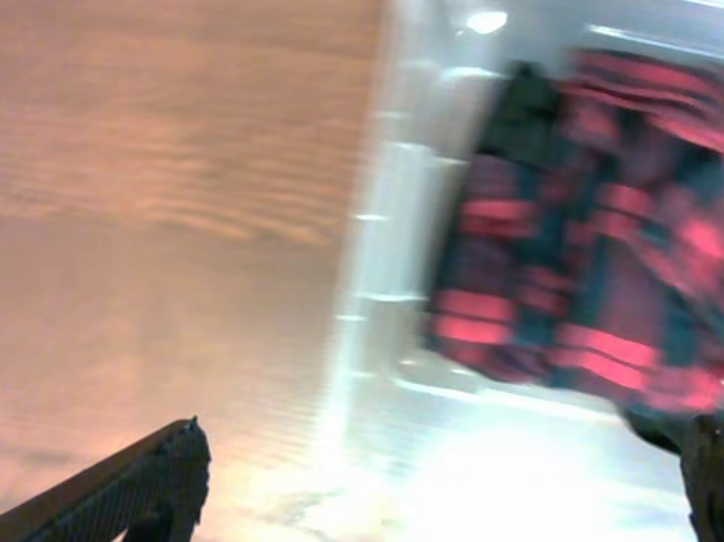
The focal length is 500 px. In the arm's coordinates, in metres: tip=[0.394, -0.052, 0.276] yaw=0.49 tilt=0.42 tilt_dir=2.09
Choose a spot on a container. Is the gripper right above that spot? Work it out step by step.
Container: at (514, 461)
Spot straight below the gripper: (436, 312)
Offset right in the image ≈ 0.061 m
Offset up in the image ≈ -0.126 m
Image right, in the arm's axes = (cos(yaw), sin(yaw)) = (cos(0.49), sin(0.49)) = (0.882, 0.471)
Image up, in the arm's axes = (-sin(yaw), cos(yaw)) = (-0.471, 0.882)
Move = offset right × image right + offset up × image up = 0.061 × (0.882, 0.471) + (-0.126) × (-0.471, 0.882) = (0.113, -0.082) m
New position = tip + move = (0.394, -0.052) + (0.113, -0.082) = (0.507, -0.134) m
Distance to move = √(0.113² + (-0.082)²) = 0.140 m
Lined up (within 0.02 m)? 0.140 ≥ 0.02, so no
